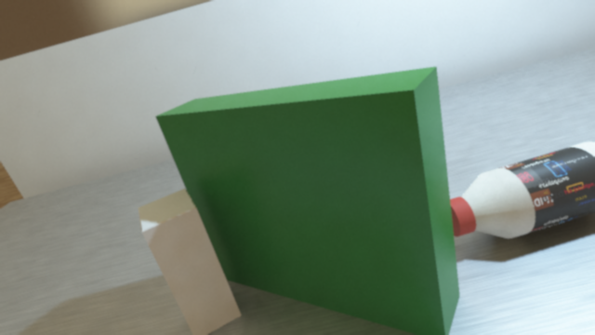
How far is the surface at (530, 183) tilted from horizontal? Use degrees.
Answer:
37°
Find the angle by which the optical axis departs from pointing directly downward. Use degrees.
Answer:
67°
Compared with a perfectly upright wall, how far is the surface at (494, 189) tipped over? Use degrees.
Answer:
52°
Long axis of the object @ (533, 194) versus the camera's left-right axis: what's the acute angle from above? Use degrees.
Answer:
8°
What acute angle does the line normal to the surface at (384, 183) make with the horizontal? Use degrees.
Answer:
0°
